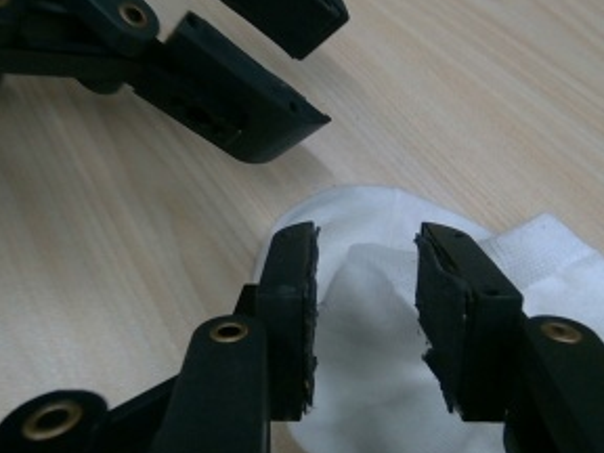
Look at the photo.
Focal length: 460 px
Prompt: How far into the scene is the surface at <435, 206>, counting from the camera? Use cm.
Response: about 14.8 centimeters

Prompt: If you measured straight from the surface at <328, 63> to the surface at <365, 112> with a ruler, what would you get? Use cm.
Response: about 2.9 centimeters

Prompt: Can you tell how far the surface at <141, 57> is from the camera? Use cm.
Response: about 9.5 centimeters

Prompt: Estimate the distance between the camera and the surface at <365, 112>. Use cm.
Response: about 16.9 centimeters

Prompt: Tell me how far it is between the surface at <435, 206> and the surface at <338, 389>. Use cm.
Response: about 7.0 centimeters

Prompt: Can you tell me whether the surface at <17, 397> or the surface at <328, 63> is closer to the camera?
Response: the surface at <17, 397>

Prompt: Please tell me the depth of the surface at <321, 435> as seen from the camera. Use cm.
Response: about 11.4 centimeters

